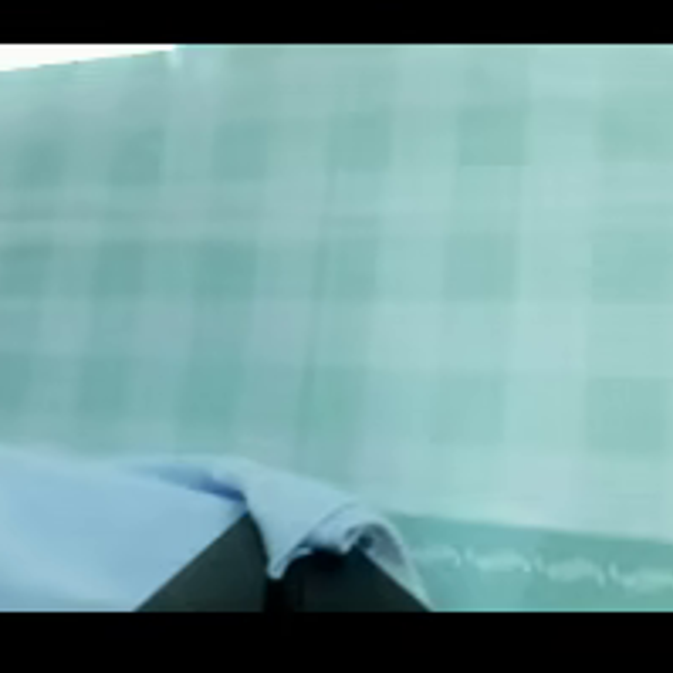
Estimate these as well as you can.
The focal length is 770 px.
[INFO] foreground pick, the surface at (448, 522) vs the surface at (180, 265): The surface at (448, 522)
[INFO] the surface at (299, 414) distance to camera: 0.469 m
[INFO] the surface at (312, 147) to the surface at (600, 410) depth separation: 0.078 m
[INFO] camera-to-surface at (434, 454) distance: 0.443 m
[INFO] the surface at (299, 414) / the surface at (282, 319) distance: 0.061 m
